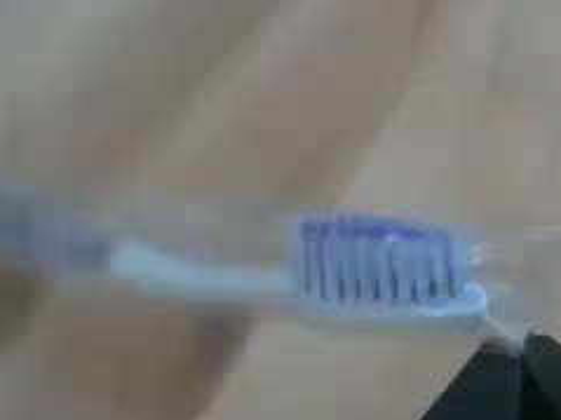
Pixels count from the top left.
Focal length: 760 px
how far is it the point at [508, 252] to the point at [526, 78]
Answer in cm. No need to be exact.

6 centimetres.

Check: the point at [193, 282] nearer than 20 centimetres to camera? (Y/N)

Y.

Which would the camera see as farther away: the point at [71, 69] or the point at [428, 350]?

The point at [71, 69].

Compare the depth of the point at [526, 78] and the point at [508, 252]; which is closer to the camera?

The point at [508, 252].

